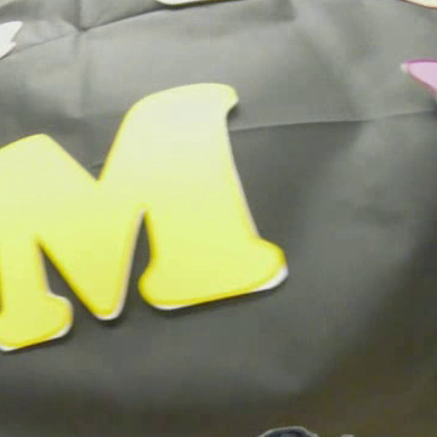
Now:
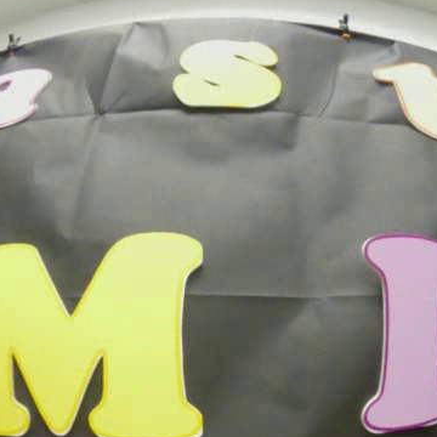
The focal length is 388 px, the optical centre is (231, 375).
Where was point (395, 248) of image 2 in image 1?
[435, 69]
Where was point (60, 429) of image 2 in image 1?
[108, 310]
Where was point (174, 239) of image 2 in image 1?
[199, 88]
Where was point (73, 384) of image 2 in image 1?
[115, 253]
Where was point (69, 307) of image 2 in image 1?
[95, 174]
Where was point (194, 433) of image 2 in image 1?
[277, 273]
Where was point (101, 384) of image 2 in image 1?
[149, 243]
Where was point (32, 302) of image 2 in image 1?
[51, 183]
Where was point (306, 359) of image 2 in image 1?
[385, 180]
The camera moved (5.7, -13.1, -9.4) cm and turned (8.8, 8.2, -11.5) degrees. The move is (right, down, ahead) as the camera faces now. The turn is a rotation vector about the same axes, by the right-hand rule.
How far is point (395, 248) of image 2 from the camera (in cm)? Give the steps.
Same point in image 1: (435, 69)
Lens distortion: too large to triangulate
Depth ≈ 49.2 cm
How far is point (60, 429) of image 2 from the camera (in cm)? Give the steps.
Same point in image 1: (108, 310)
Lens distortion: too large to triangulate
Depth ≈ 48.3 cm
